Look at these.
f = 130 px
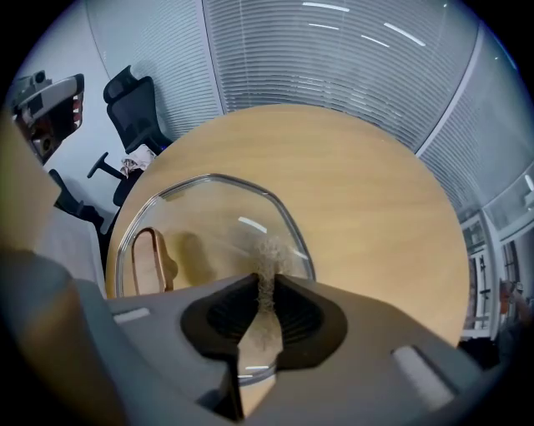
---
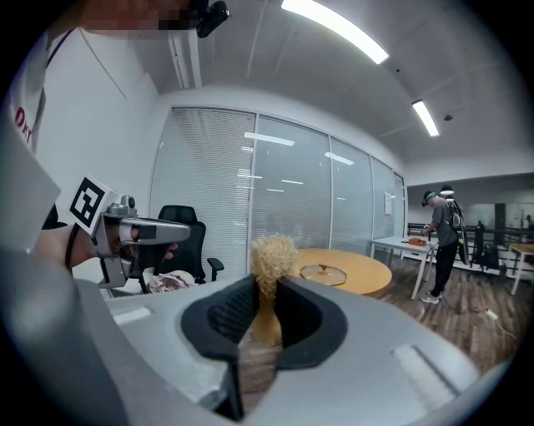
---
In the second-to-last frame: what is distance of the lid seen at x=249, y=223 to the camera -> Approximately 18.2cm.
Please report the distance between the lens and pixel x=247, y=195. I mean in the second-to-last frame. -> It's roughly 20.7cm from the lens.
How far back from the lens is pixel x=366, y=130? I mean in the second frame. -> About 207.4cm.
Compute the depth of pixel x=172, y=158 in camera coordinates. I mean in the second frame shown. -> About 115.9cm from the camera.
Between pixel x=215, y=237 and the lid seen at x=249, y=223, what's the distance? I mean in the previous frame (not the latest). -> Straight line: 5.3cm.
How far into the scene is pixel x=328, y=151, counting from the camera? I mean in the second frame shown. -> It's 171.2cm away.
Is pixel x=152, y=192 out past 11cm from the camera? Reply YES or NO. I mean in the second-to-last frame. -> YES
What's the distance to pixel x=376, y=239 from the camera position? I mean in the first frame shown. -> 16.8cm from the camera.
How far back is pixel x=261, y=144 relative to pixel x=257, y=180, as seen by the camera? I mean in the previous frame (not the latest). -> Something like 6.0cm.
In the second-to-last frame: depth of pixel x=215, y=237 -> Close to 17.3cm.
